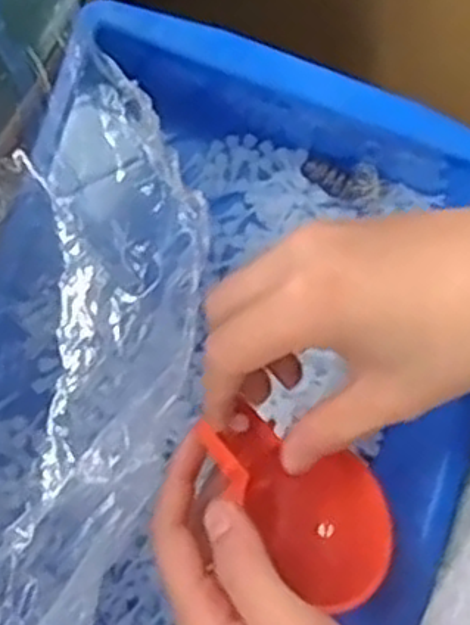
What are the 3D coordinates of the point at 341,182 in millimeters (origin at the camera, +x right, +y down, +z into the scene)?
(50, -63, 448)

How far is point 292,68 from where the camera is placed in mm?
369

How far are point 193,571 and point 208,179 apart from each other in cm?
17.6

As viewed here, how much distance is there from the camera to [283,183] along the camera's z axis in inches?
17.51

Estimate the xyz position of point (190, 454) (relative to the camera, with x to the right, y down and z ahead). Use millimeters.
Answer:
(-18, 53, 368)

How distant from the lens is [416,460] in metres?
0.405

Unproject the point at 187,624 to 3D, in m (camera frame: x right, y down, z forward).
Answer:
(-0.017, 0.107, 0.343)

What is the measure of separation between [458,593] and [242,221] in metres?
0.187

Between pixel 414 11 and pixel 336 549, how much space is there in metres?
0.299

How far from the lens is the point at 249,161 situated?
0.442m

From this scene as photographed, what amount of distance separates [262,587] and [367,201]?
7.67 inches

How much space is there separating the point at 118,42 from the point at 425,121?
0.424ft

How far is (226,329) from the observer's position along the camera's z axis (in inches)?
12.83

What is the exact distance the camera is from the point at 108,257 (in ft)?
0.872

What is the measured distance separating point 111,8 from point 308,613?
22.8 cm

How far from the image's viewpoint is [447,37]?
0.523 meters

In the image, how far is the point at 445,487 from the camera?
40.2 centimetres

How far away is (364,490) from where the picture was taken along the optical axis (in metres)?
0.380
